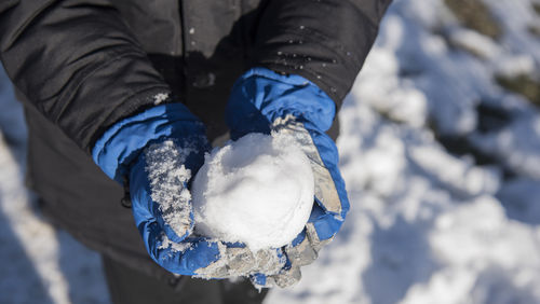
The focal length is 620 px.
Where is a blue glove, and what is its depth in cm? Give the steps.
Position in the image: (308, 128)
Edge pixels: (273, 72), (316, 256)
Apparent size = √((316 - 273)² + (256 - 72)²) = 189 px
Real size ≈ 18.9 cm
Depth = focal length × real size / apparent size = 620 × 18.9 / 189 = 62.0 cm
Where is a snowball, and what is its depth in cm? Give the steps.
Position in the image: (254, 192)
Edge pixels: (194, 218), (310, 167)
Apparent size = √((310 - 194)² + (218 - 167)²) = 127 px
Real size ≈ 11.5 cm
Depth = focal length × real size / apparent size = 620 × 11.5 / 127 = 56.1 cm
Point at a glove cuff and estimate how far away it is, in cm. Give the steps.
Position in the image: (142, 136)
Edge pixels: (94, 161), (190, 112)
Apparent size = √((190 - 94)² + (161 - 112)²) = 108 px
Real size ≈ 10.3 cm
Depth = focal length × real size / apparent size = 620 × 10.3 / 108 = 59.1 cm
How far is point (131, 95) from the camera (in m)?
0.587
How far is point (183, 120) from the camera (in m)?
0.609
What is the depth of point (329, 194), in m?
0.599
